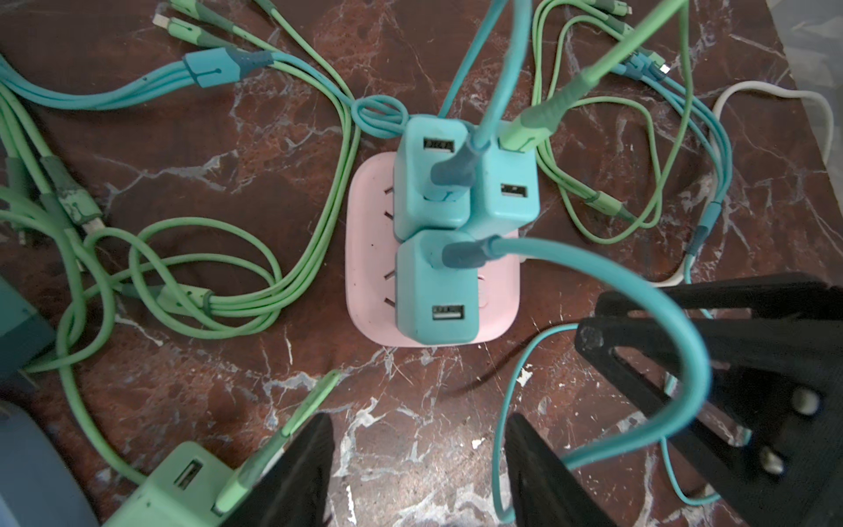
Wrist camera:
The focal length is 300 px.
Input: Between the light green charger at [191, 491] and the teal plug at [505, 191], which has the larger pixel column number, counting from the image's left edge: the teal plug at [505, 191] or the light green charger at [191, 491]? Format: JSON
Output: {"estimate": "the teal plug"}
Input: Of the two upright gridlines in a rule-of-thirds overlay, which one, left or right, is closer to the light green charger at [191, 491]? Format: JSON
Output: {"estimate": "left"}
